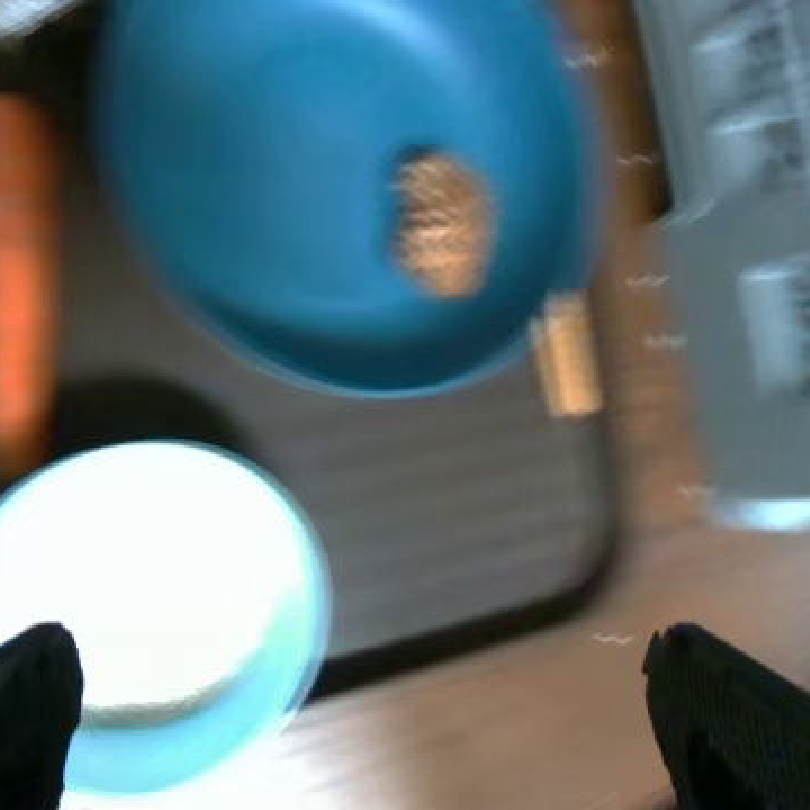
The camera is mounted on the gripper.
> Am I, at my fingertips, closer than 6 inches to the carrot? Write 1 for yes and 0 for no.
0
